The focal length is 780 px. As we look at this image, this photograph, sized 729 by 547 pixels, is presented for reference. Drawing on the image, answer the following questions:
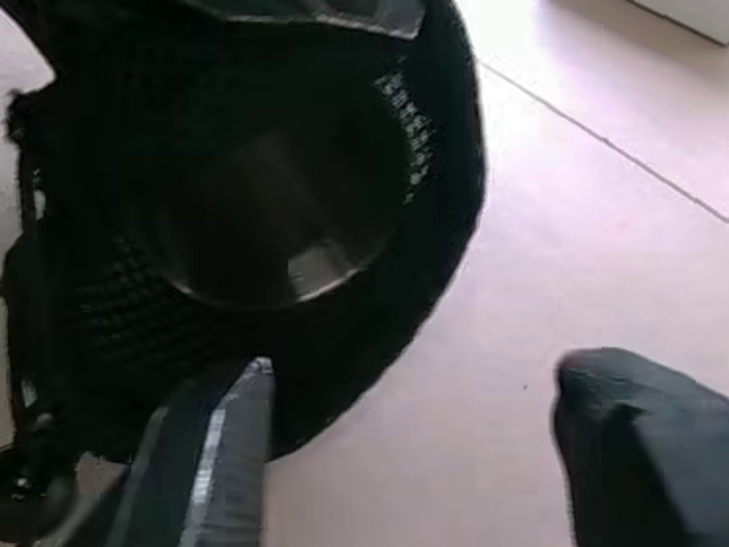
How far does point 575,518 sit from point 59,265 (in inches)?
3.50

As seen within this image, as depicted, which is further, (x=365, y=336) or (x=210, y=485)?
(x=365, y=336)

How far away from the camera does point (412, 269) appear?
0.144 m

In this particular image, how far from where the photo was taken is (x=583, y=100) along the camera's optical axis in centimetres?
29.5

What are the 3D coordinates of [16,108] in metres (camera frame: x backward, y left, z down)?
(-0.116, 0.052, -0.025)

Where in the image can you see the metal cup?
[263, 218]

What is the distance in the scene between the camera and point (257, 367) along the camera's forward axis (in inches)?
4.06

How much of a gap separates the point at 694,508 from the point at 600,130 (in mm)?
237

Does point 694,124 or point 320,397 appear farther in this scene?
point 694,124

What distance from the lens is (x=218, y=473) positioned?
0.224ft

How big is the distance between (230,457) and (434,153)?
0.075 m

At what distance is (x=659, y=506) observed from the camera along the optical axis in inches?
2.55

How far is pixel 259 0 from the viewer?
9.8cm

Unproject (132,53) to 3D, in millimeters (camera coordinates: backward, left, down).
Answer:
(-104, 31, -29)

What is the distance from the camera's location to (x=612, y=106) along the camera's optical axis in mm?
296

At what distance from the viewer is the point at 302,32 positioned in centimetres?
10.2

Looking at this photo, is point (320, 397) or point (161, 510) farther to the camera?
point (320, 397)
